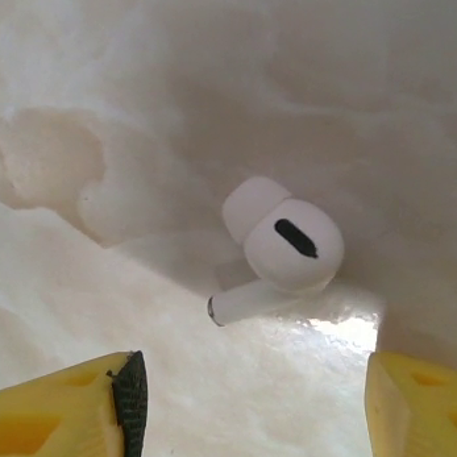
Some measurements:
1. how to center the jaws on the earbud seen at [291, 241]? left or right, up or down, how much
In cm, please. Roughly is fine.
right 1 centimetre / up 3 centimetres
2. At what distance from the camera does the earbud seen at [291, 241] appear (cm)? Roughly is fine.
8 centimetres
